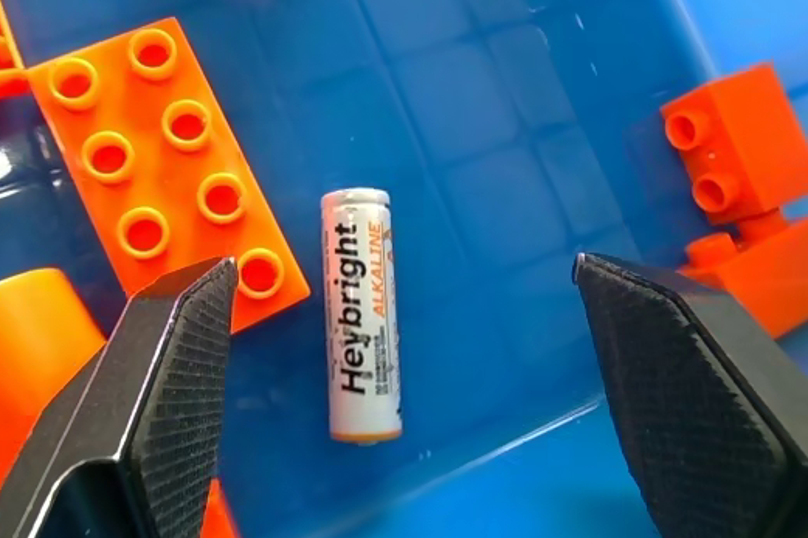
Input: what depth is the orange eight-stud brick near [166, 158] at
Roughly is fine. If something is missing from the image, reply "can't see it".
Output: 11 cm
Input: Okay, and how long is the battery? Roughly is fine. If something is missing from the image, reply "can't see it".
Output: 5 cm
